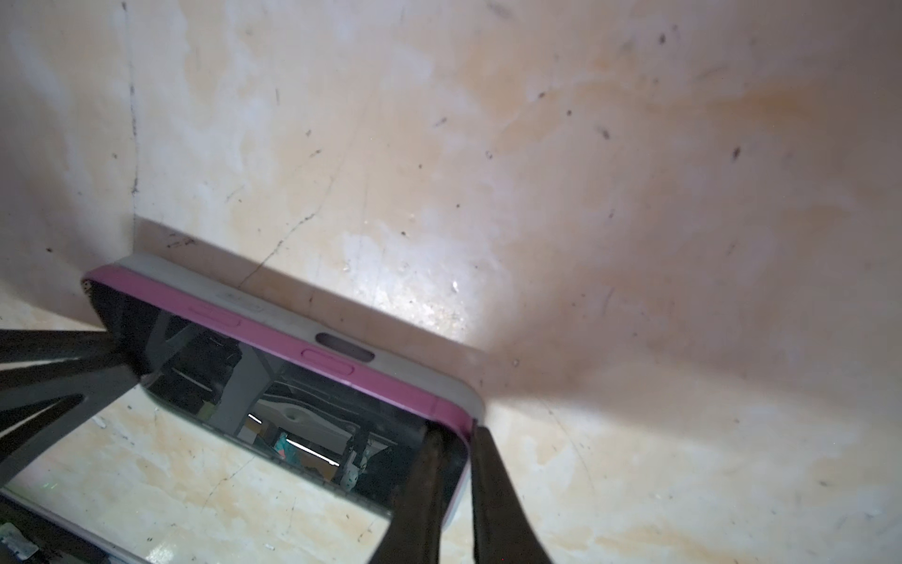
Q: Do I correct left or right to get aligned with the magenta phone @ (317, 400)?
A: Left
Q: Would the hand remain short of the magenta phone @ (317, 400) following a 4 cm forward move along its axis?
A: No
